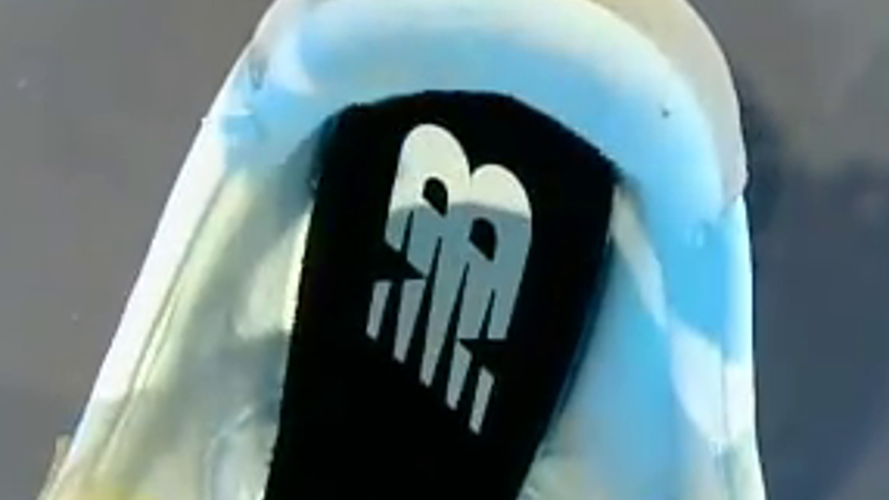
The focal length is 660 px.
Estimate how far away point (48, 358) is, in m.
0.179
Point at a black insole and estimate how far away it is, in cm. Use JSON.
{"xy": [446, 277], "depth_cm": 12.7}
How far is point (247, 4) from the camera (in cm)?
15.8
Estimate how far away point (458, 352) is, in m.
0.130
